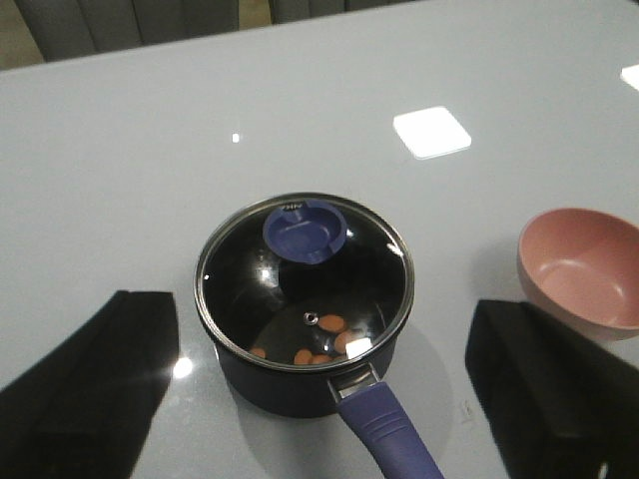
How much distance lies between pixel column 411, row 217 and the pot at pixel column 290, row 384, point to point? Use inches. Roughly 10.6 inches in a straight line.
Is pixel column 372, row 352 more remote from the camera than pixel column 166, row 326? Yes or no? yes
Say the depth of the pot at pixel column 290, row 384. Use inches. Maybe 13.4 inches.
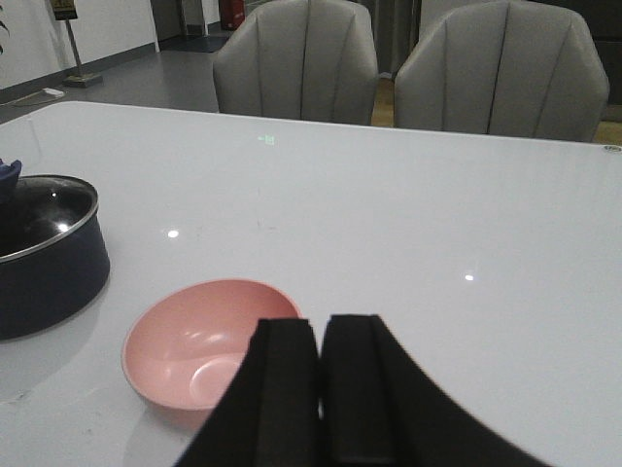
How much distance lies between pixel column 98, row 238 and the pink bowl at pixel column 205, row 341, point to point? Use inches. Roughly 6.6 inches in a straight line.
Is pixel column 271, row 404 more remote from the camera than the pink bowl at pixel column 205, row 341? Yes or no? no
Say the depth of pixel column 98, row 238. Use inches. Maybe 18.9 inches.
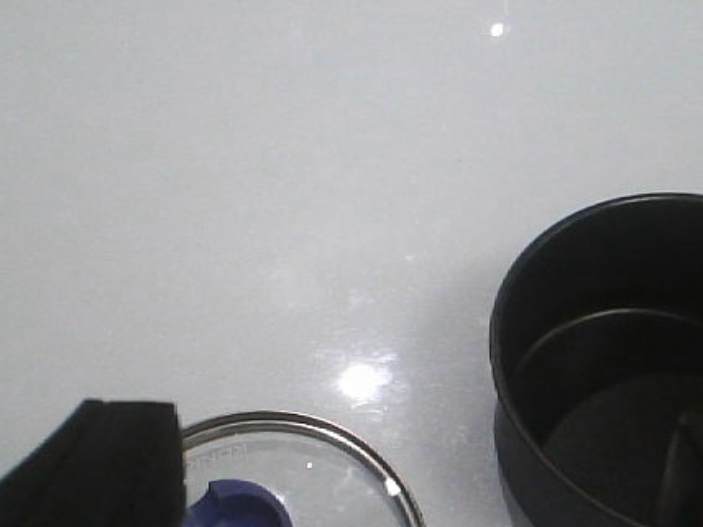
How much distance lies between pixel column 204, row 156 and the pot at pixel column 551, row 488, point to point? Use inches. Roughly 13.0 inches in a straight line.
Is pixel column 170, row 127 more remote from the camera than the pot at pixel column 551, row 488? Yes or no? yes
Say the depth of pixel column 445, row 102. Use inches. Maybe 21.8 inches.
